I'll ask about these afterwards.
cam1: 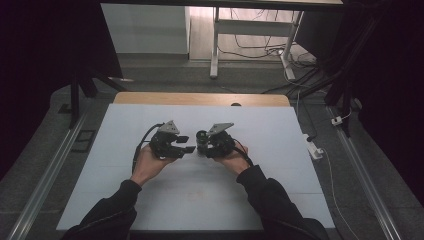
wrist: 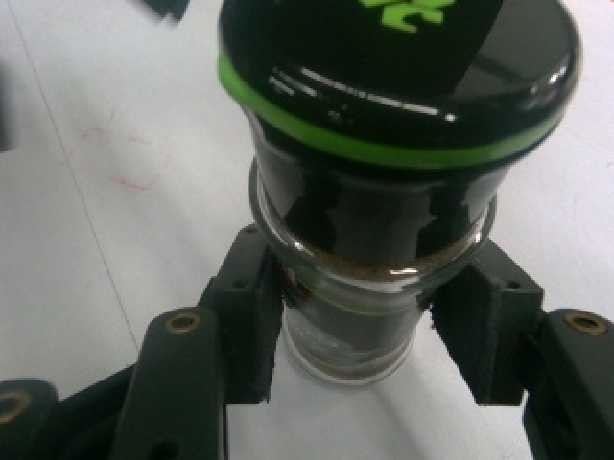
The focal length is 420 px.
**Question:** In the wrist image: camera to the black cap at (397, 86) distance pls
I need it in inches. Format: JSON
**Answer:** {"result_in": 1.5}

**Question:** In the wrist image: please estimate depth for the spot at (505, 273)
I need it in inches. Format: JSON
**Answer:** {"result_in": 2.9}

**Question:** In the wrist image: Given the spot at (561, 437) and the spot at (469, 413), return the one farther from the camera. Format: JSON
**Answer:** {"result": "spot at (469, 413)"}

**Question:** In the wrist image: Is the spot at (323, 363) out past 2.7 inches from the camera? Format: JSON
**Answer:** {"result": true}

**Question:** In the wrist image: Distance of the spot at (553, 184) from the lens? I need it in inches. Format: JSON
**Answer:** {"result_in": 6.5}

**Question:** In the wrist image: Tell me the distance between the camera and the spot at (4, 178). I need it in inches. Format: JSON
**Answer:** {"result_in": 6.8}

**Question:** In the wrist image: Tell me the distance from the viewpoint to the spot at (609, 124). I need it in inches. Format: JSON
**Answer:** {"result_in": 7.1}

